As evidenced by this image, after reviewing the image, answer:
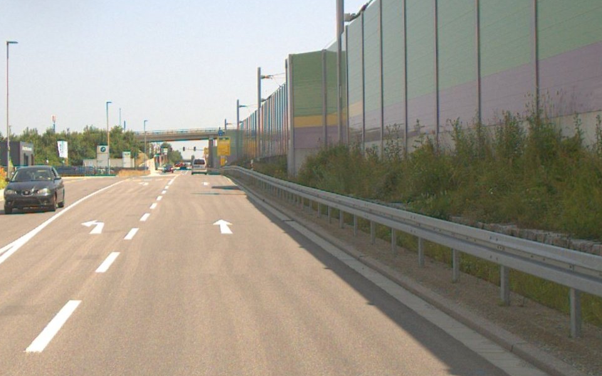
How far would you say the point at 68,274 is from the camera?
14.1 metres

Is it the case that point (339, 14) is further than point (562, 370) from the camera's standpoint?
Yes

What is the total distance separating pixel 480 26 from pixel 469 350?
14.7 meters

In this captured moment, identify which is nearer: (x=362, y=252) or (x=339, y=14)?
(x=362, y=252)

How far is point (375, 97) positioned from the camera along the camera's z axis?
1375 inches

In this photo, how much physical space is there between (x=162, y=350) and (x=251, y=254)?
893 cm

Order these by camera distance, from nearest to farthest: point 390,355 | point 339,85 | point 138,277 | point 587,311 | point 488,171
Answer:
1. point 390,355
2. point 587,311
3. point 138,277
4. point 488,171
5. point 339,85

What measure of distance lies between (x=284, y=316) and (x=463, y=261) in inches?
204

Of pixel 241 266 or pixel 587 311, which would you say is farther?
pixel 241 266

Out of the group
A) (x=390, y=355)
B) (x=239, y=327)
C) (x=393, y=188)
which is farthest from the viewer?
(x=393, y=188)

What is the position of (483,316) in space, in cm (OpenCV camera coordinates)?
(179, 120, 1020)

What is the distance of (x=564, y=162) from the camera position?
1586cm

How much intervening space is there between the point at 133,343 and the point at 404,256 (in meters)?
8.29

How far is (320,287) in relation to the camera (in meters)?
12.8

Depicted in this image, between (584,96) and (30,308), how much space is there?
988cm

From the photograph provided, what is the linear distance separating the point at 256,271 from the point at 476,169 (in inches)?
298

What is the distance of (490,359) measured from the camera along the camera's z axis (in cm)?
832

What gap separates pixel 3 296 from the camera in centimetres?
1179

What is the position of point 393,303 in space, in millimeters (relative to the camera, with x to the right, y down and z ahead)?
(1023, 1225, 11436)

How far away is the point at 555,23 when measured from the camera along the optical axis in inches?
703

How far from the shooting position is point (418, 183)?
862 inches

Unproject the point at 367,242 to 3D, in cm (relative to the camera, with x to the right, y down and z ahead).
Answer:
(124, 97, 1928)

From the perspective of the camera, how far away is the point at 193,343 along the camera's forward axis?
8715 mm
